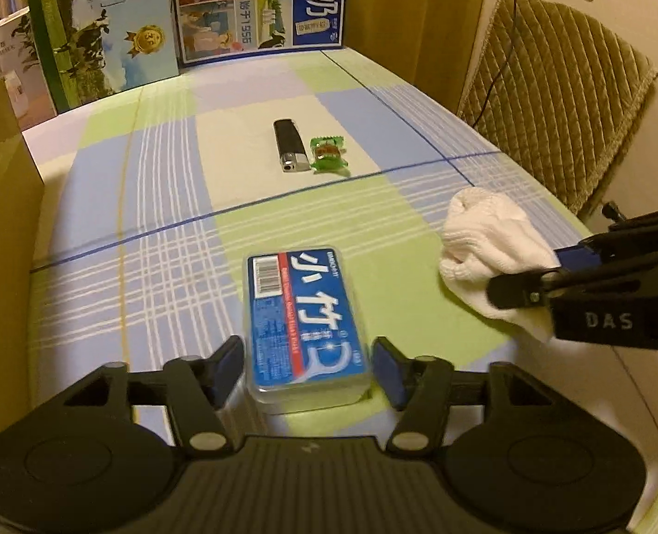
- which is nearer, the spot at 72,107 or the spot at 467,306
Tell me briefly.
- That would be the spot at 467,306.
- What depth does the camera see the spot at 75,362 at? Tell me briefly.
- The spot at 75,362 sits about 162 millimeters away.
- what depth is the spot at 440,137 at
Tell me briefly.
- Around 345 millimeters.
